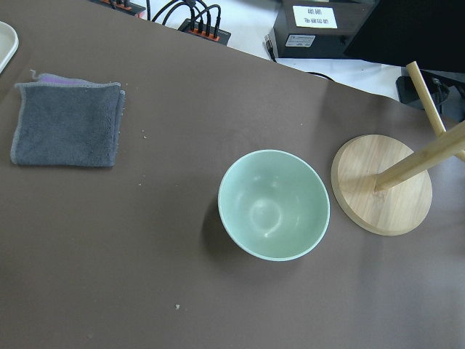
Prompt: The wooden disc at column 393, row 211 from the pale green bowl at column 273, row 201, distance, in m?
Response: About 0.170 m apart.

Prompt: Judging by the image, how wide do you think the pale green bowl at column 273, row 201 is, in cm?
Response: The pale green bowl at column 273, row 201: about 13.3 cm.

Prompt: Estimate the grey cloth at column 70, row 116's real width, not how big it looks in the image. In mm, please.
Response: Roughly 125 mm.

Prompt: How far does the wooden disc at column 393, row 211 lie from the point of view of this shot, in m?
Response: That's 0.462 m.

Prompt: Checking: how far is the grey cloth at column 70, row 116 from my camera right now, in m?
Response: I'd say 0.442 m.

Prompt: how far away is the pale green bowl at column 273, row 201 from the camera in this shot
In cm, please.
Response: 44.0 cm, roughly.

